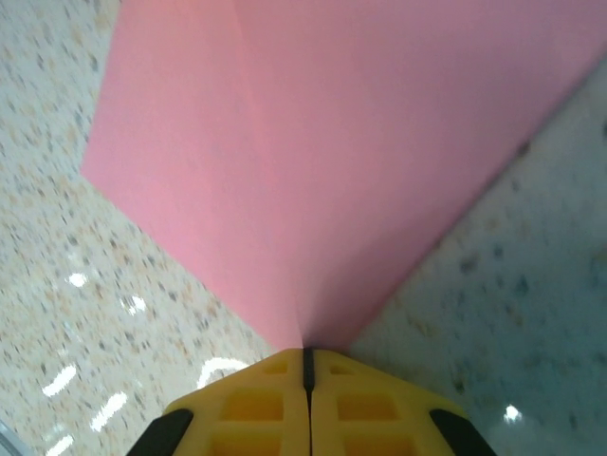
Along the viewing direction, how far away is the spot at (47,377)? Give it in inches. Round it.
about 6 in
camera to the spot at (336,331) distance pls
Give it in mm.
about 89 mm
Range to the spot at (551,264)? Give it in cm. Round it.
about 7 cm
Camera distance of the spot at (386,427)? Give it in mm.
about 58 mm
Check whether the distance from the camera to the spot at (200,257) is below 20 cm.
yes
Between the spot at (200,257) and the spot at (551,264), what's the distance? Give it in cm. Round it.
about 8 cm
